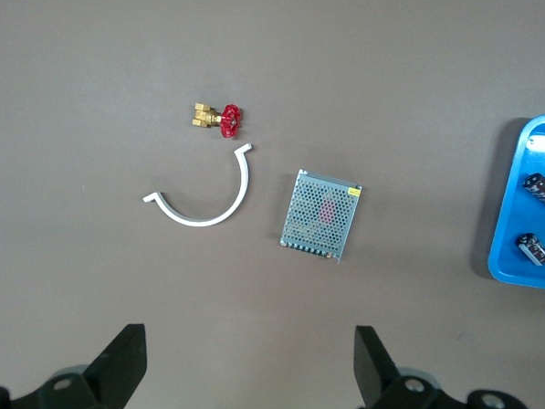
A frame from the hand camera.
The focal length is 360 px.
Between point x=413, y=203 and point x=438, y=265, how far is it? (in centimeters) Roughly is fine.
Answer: About 12 centimeters, straight-line.
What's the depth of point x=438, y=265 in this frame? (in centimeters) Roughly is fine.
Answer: It's 59 centimeters away.
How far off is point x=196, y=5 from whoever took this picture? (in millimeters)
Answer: I'd say 554 millimeters.
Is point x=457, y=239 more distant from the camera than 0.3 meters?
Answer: Yep.
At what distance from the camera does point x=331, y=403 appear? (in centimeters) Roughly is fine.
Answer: Maybe 64 centimeters.
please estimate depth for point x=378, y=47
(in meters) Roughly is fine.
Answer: I'd estimate 0.55 meters.
